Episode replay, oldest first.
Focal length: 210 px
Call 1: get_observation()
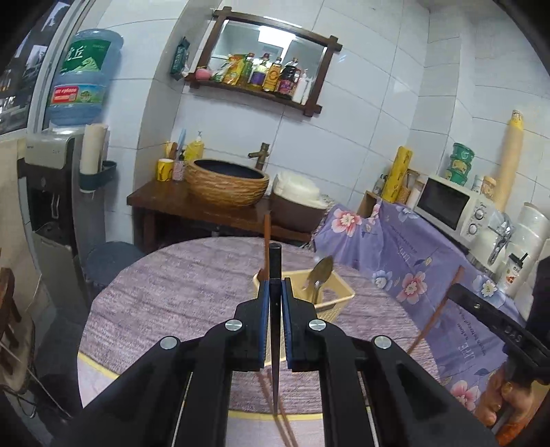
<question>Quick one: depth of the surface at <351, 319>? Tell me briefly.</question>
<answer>Around 45.5 cm.</answer>
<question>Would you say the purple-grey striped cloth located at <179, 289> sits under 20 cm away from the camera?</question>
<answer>No</answer>
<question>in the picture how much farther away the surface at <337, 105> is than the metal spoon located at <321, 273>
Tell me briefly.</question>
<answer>74.4 cm more distance.</answer>
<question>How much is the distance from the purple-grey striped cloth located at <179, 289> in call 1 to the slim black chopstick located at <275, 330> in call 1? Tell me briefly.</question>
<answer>Just about 34.1 cm.</answer>
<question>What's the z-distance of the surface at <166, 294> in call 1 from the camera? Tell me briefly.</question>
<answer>Somewhere near 36.8 cm.</answer>
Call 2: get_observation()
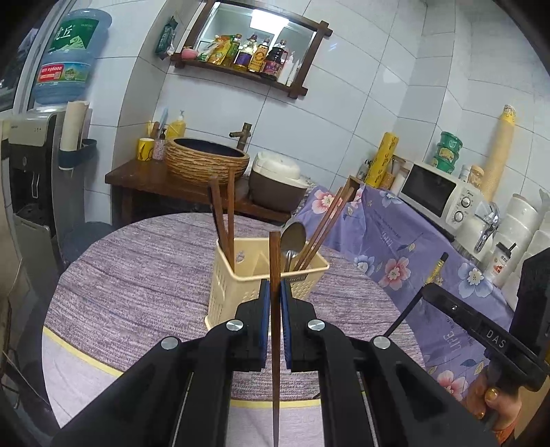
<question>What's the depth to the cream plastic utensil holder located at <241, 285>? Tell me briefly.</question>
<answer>Estimated at 20.9 cm.</answer>
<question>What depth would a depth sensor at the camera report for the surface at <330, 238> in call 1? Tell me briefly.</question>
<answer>Depth: 87.7 cm.</answer>
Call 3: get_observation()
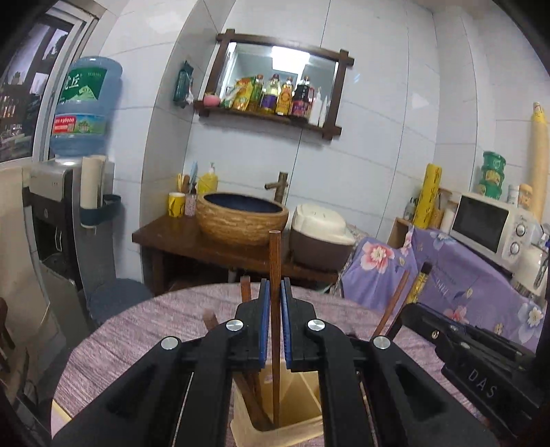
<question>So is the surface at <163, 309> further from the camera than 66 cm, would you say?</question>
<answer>No</answer>
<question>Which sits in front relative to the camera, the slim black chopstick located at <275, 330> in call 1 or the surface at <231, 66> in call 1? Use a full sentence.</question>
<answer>The closer one is the slim black chopstick located at <275, 330> in call 1.</answer>
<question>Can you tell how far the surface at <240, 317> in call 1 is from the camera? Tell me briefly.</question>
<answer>Close to 8.4 cm.</answer>
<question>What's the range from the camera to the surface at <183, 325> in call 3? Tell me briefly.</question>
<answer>It's 35.4 cm away.</answer>
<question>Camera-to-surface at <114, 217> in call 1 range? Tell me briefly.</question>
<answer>Somewhere near 77.0 cm.</answer>
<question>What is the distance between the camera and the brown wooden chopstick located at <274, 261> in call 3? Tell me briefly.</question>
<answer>I'd say 11.9 cm.</answer>
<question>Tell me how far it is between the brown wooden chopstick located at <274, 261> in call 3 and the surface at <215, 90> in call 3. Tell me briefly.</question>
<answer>They're about 115.1 cm apart.</answer>
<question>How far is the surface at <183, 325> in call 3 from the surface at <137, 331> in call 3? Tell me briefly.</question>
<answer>9.5 cm</answer>
